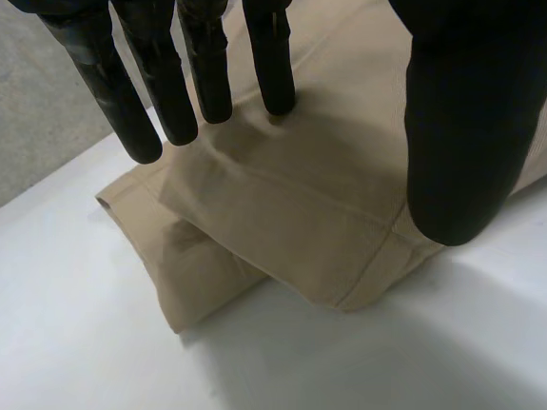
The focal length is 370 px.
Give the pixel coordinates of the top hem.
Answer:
(345, 259)

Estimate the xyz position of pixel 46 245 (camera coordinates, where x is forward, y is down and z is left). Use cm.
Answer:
(31.6, 3.5, 19.5)

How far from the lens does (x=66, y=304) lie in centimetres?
22.1

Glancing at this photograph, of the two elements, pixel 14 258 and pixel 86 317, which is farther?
pixel 14 258

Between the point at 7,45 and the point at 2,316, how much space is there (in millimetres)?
443

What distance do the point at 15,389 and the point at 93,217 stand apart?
0.536 feet

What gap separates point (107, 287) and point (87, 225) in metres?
0.115

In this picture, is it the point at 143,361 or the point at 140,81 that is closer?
the point at 143,361

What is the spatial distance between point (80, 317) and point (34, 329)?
1.45 inches

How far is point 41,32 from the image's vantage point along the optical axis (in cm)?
52.9

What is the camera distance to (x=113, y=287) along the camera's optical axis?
213mm

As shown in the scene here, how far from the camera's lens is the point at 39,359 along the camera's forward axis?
0.190 metres

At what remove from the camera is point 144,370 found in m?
0.152

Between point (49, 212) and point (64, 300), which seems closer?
point (64, 300)

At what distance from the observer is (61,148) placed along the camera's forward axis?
1.904 feet

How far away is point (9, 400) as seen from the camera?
6.86 inches

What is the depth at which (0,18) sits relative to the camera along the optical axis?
502mm

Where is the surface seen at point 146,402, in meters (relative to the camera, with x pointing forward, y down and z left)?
(0.139, 0.075, 0.048)
